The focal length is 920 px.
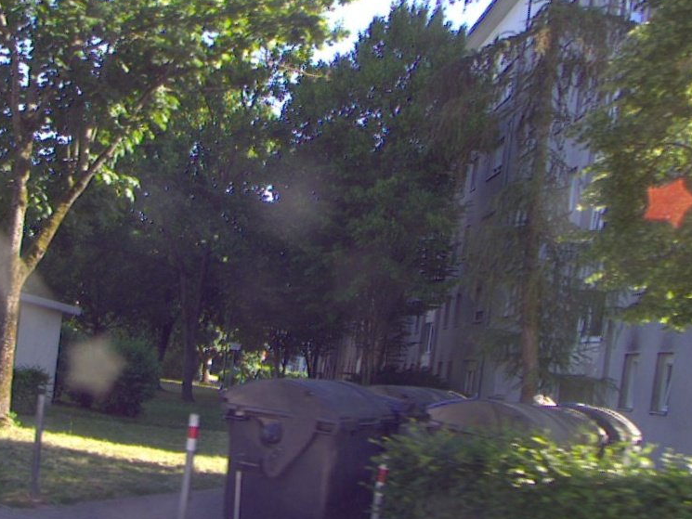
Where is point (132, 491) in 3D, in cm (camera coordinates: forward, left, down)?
(953, 231, 240)

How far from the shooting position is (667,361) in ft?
69.7

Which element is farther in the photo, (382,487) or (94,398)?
(94,398)

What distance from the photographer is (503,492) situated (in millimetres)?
6177

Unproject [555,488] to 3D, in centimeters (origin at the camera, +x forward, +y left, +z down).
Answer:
(607, -133, 143)

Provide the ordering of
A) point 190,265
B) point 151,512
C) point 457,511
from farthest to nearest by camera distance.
point 190,265, point 151,512, point 457,511

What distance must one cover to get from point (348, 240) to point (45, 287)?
50.4 feet

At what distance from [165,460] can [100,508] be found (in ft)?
14.9

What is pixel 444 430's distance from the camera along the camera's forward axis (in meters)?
6.69

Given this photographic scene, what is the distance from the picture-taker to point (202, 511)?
29.7 feet

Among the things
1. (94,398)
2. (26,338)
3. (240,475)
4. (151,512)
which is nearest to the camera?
(240,475)

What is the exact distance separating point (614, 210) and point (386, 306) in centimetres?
1911

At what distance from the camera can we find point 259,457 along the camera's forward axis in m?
7.07

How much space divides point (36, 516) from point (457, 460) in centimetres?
376

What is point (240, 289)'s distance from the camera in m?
53.3

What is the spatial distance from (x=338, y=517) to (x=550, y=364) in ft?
34.8

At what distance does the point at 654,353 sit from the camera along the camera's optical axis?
846 inches

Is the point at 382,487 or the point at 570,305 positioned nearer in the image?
the point at 382,487

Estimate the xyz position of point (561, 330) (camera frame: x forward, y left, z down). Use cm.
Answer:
(1666, -366, 123)

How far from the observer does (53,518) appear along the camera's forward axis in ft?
24.9

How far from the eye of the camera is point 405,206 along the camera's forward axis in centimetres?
2890

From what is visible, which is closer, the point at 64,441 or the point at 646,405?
the point at 64,441

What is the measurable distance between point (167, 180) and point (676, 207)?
2058cm
